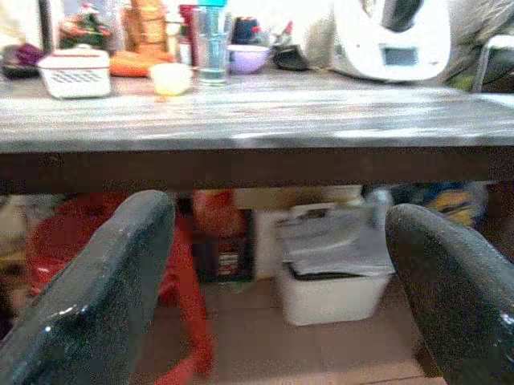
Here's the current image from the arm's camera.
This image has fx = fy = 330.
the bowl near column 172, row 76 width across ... 68 millimetres
